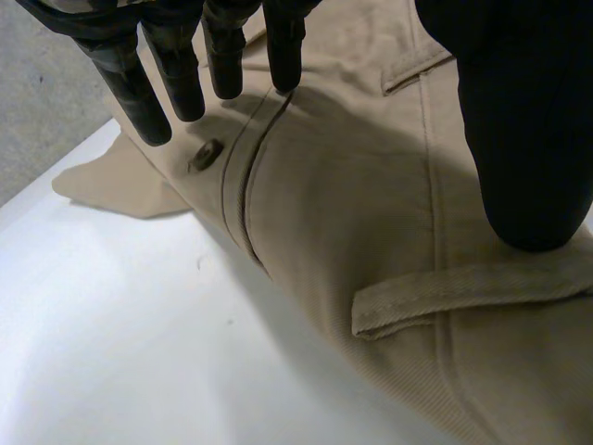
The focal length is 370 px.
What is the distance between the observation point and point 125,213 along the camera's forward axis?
11.30 inches

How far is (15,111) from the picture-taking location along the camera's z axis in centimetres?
54.0

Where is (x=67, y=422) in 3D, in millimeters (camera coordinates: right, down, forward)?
(-106, 91, 166)

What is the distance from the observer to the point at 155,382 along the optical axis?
160mm

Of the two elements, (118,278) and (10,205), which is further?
(10,205)

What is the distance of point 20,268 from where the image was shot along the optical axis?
332 millimetres

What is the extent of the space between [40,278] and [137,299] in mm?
147

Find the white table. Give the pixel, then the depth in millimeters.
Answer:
(111, 353), 185 millimeters

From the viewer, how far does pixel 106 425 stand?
15.5cm

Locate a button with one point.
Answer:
[205,156]

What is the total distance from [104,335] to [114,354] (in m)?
0.020

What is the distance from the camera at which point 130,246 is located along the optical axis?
249 millimetres

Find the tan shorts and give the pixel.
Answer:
(343,185)

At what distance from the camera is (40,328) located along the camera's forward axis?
9.35 inches

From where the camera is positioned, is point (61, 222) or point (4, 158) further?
point (4, 158)

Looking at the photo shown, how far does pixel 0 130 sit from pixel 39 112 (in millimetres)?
59

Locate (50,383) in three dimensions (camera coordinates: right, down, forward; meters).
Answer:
(-0.132, 0.084, 0.192)

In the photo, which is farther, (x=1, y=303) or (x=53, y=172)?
(x=53, y=172)

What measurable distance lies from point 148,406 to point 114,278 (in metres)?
0.106

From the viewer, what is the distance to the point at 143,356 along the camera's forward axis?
0.173 m
